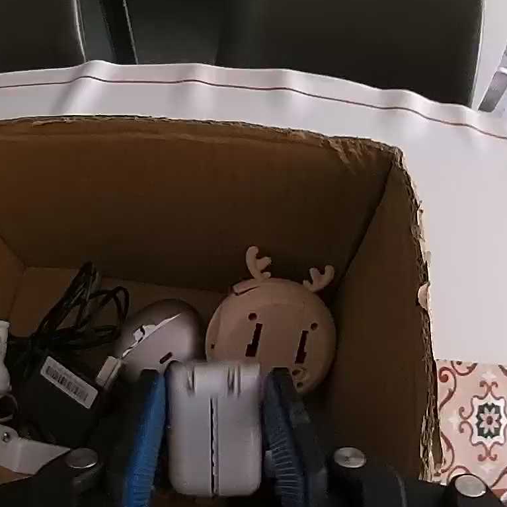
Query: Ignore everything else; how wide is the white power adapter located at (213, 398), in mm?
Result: 25mm.
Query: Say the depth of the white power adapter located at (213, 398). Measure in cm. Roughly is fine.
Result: 11cm.
